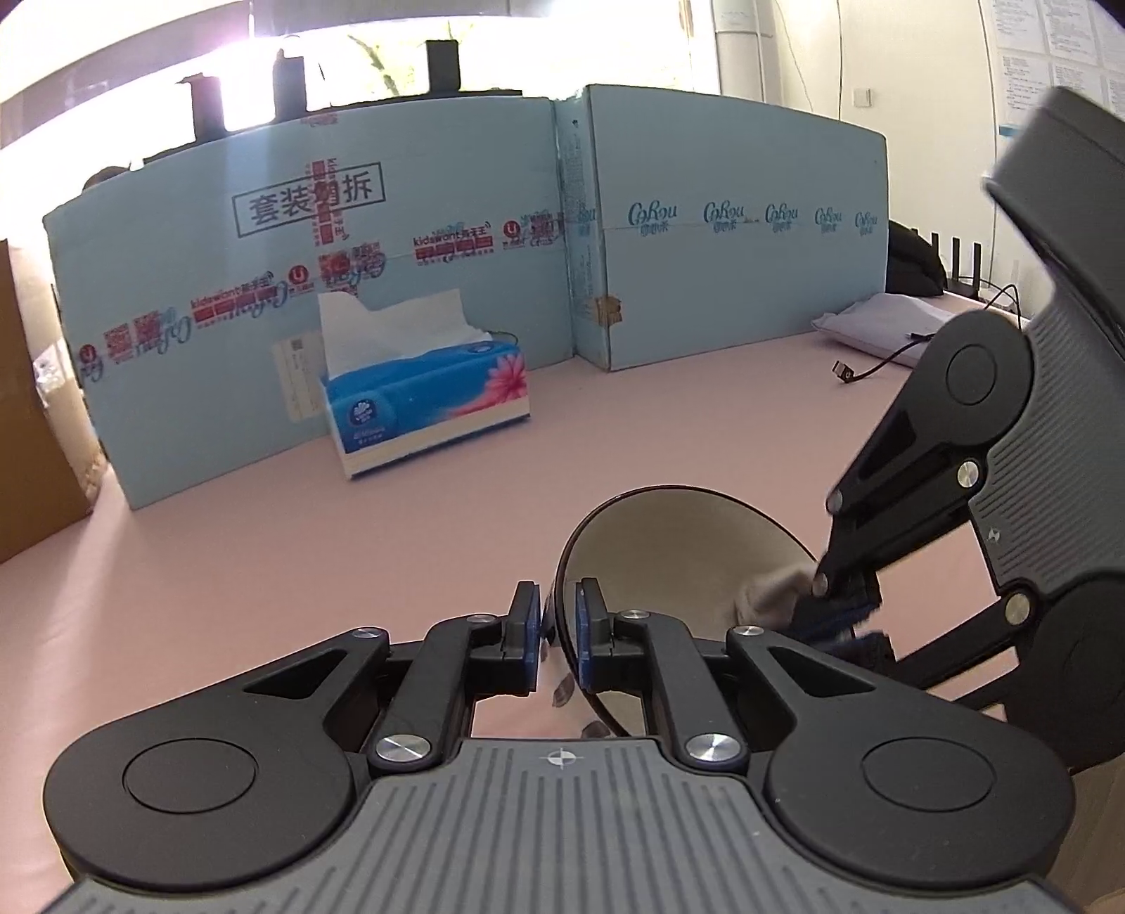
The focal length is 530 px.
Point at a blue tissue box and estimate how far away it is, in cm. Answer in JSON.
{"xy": [388, 410], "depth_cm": 35.3}
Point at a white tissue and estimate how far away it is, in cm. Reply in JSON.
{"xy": [361, 337], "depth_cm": 37.6}
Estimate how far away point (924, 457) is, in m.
0.121
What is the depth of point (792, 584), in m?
0.165
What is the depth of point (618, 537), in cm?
18.4
